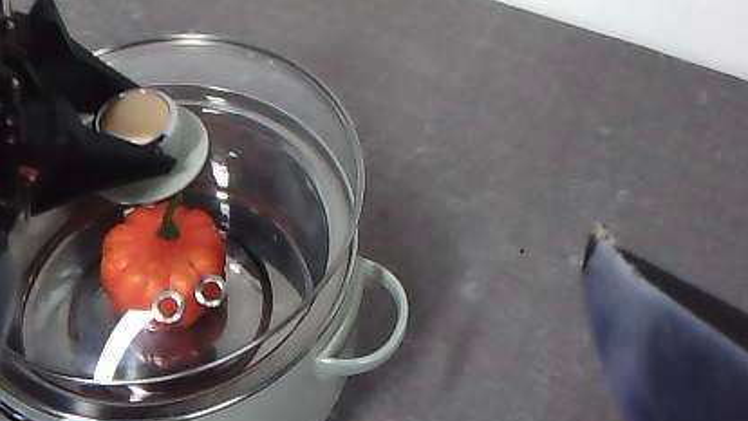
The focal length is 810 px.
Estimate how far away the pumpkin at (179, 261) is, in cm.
49.8
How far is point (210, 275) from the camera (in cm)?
50.1
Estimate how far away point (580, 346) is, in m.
0.578
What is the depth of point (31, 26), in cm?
41.6
